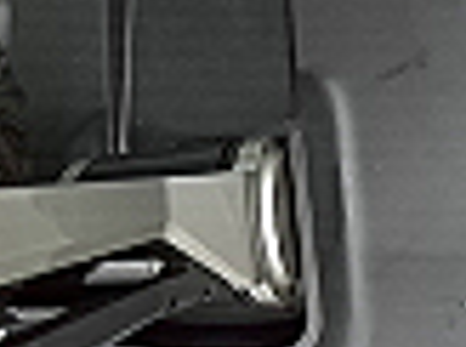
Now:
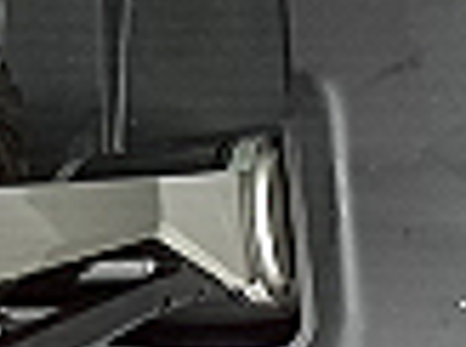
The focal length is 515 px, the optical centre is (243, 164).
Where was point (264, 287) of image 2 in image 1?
[269, 287]
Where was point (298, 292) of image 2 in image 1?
[304, 293]
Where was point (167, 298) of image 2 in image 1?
[173, 299]
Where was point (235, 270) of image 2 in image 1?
[241, 270]
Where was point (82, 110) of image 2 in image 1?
[85, 111]
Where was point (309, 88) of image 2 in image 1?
[315, 88]
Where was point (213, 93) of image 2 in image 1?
[215, 94]
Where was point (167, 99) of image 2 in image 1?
[170, 100]
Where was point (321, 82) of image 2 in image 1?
[326, 82]
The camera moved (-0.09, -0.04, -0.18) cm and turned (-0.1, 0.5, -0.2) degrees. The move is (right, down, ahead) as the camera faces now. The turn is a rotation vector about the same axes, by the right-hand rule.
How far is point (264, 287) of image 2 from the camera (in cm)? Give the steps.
Same point in image 1: (269, 287)
Lens distortion: small
Without the rotation = (269, 287) rotated by (0.1, -0.5, 0.2) degrees = (264, 286)
Shift in y = 286 - 287 = -1 px, too small to triangulate
Depth ~ 34.7 cm
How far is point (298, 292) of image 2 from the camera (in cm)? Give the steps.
Same point in image 1: (304, 293)
Lens distortion: small
Without the rotation = (304, 293) rotated by (0.1, -0.5, 0.2) degrees = (299, 292)
Shift in x = 299 - 298 = 1 px, too small to triangulate
Depth ~ 36.2 cm
